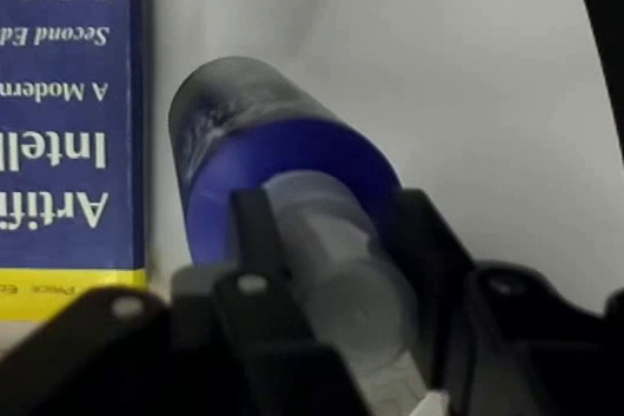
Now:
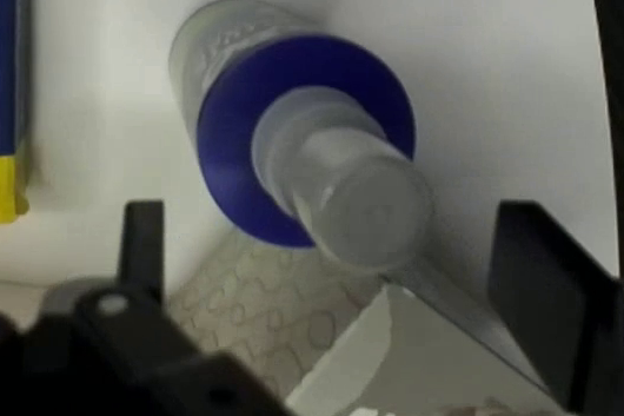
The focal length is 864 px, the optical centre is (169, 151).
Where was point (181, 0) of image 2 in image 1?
hidden
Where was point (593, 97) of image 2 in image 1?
[618, 195]
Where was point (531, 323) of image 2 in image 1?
on the gripper
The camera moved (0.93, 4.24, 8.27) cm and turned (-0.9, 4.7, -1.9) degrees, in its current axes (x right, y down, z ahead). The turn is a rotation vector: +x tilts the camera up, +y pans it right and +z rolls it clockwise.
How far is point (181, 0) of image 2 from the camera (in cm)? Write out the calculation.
Match in image 1: hidden, so can't triangulate
Depth by eye ≈ 32.0 cm
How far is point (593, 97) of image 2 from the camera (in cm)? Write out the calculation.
Match in image 1: (618, 195)
Lens distortion: small
Without the rotation = (618, 195) rotated by (0.9, -4.7, 1.9) degrees = (530, 193)
Disparity in y = 193 - 97 = 96 px
Pixels from centre = 193 - 151 = 42 px
Depth = (focal length * move down - pixels from centre * move ahead) / disparity = (864 * 4.24 - 42 * 8.27) / 96 = (3663.36 - 347.34) / 96 = 3316.02 / 96 = 34.5 cm
